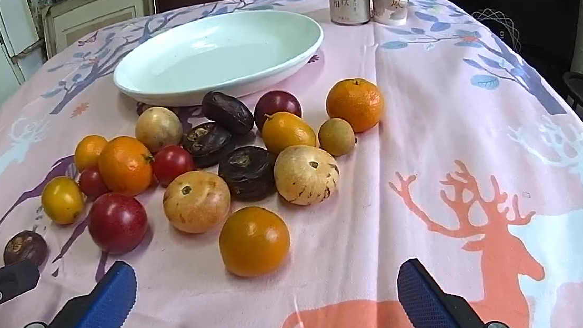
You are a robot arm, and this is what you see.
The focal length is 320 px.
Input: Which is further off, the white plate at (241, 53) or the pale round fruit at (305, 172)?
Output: the white plate
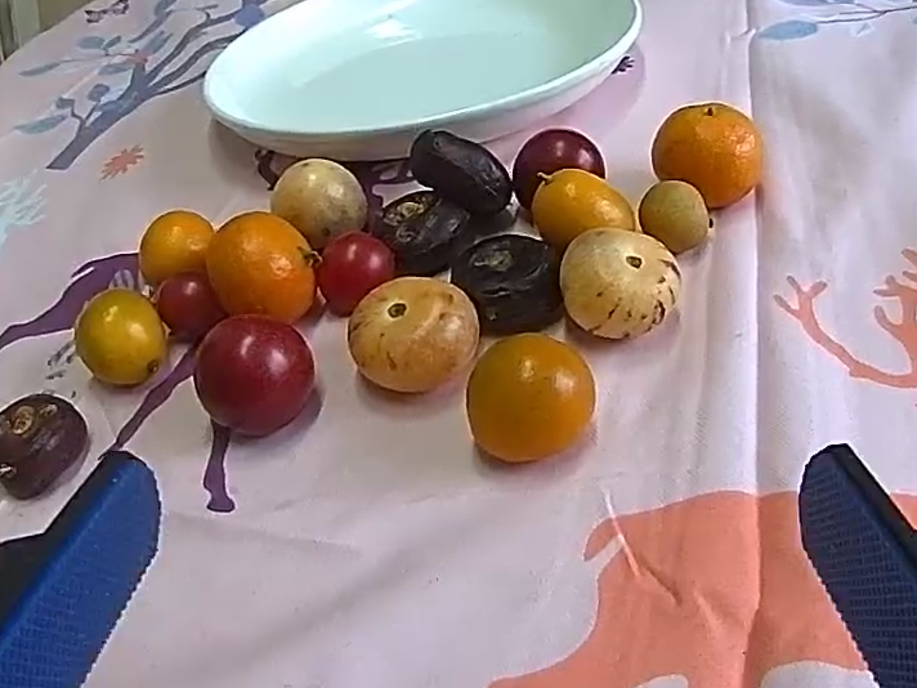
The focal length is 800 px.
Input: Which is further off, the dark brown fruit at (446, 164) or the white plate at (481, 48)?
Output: the white plate
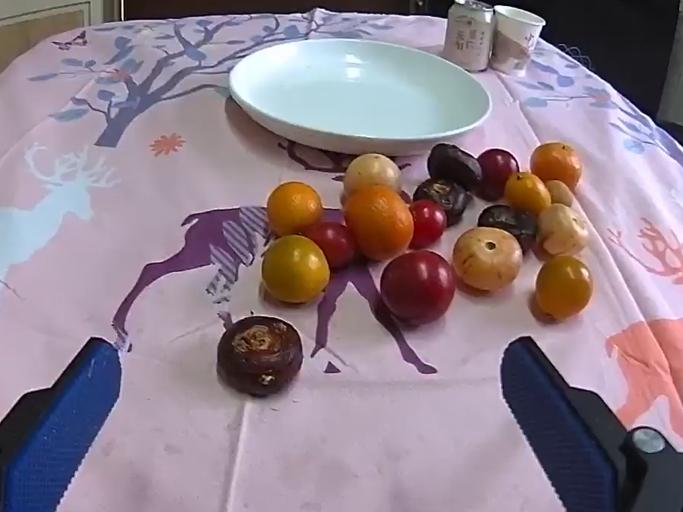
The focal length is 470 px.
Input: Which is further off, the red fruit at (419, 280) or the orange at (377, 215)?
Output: the orange
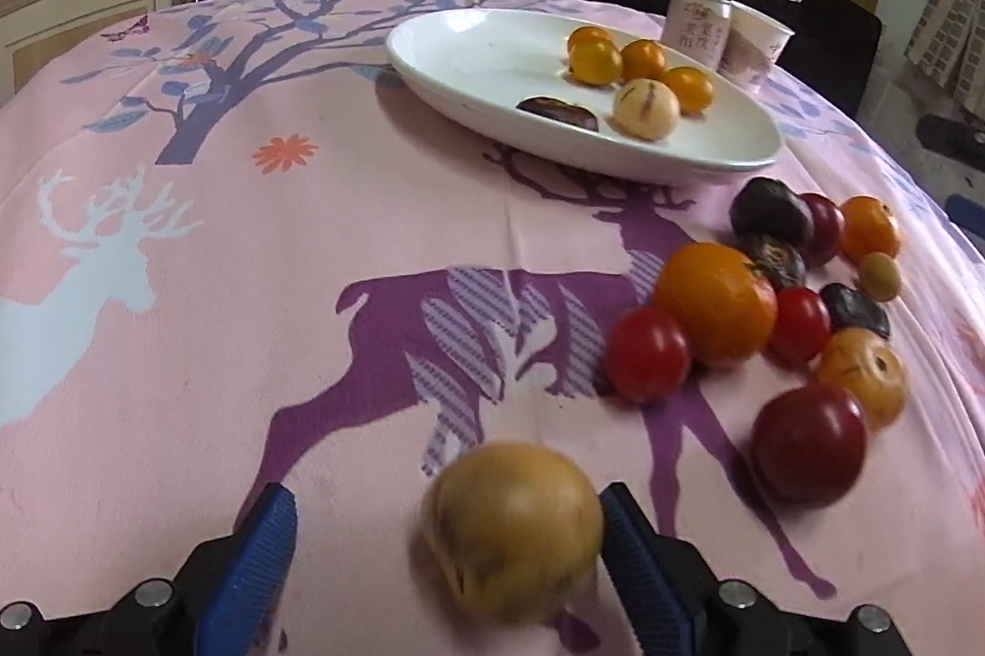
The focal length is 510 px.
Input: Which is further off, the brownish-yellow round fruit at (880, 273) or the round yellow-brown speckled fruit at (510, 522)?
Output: the brownish-yellow round fruit
